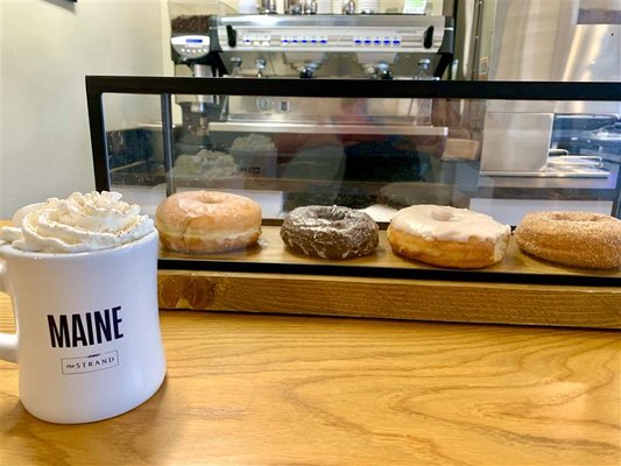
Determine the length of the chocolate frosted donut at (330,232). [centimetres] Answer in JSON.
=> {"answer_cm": 8.0}
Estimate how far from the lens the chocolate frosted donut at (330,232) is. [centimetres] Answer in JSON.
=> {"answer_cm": 48.5}
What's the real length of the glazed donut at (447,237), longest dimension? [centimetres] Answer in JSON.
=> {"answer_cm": 9.6}
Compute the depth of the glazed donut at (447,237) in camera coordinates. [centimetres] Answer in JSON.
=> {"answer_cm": 47.0}
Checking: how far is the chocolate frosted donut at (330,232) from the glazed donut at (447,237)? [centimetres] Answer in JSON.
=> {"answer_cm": 9.3}
